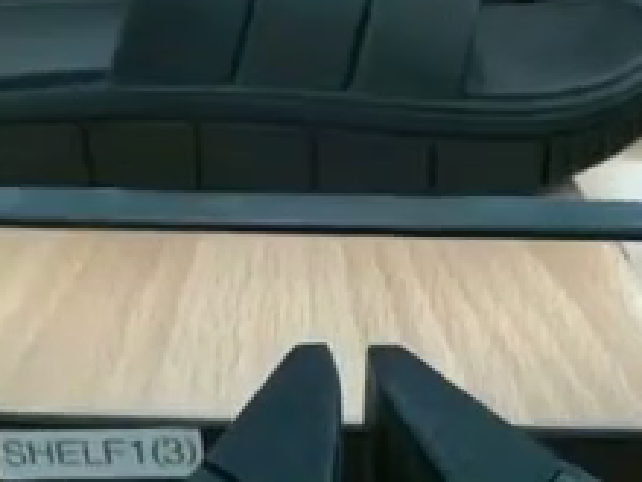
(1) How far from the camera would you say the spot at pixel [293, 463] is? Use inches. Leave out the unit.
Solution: 3.0
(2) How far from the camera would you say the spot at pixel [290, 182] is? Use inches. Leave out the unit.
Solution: 8.5
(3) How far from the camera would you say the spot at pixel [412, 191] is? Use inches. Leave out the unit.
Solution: 8.5
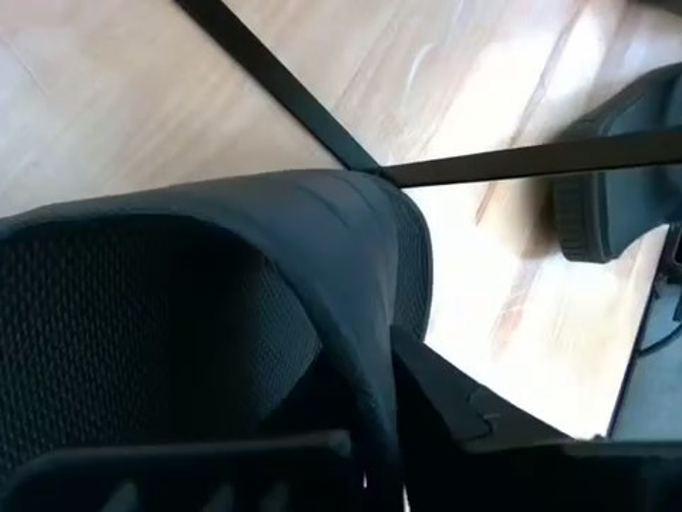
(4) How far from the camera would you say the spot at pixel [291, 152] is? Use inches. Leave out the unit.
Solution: 6.4
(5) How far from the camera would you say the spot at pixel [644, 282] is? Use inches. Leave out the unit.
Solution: 15.0
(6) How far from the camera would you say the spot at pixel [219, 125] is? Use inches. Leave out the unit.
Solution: 5.7
